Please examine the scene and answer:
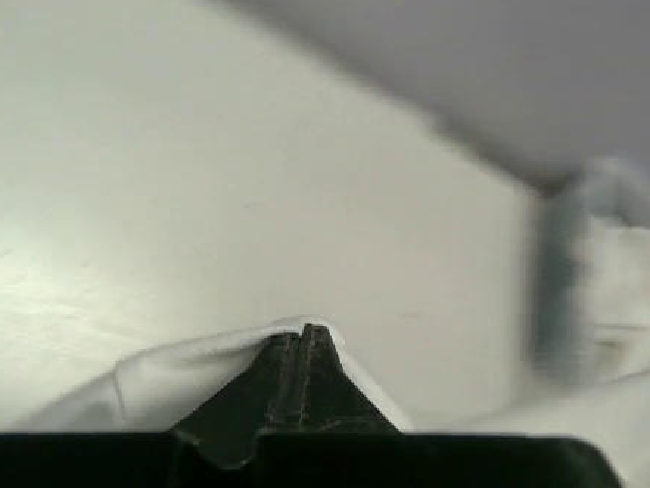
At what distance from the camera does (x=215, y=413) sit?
8.6 centimetres

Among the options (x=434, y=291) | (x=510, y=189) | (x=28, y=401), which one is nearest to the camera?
(x=28, y=401)

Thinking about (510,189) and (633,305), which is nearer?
(633,305)

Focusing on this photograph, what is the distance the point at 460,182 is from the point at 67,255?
1.431 feet

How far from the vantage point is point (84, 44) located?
0.446 meters

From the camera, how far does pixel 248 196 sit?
1.647 feet

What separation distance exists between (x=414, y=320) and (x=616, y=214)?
313mm

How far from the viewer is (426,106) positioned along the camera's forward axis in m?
0.675

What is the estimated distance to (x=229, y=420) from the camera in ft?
0.269

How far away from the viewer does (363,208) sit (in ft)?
1.888

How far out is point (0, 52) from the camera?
1.344 feet

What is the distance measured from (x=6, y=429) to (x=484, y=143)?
1.927 ft

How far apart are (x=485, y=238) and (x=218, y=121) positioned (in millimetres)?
345

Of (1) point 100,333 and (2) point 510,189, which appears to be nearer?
(1) point 100,333

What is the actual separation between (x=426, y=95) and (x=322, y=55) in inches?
5.35

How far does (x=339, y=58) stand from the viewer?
615 mm

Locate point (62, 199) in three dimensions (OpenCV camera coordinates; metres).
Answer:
(-0.186, -0.031, 0.409)

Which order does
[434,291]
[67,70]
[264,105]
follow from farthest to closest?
[434,291] > [264,105] > [67,70]

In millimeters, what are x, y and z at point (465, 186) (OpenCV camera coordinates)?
(162, -66, 674)

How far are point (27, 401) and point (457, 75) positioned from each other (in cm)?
50.2

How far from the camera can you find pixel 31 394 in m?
0.378

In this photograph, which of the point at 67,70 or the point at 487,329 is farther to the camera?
the point at 487,329

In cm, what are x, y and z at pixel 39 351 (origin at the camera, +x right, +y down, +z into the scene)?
(-19.4, 7.3, 38.6)
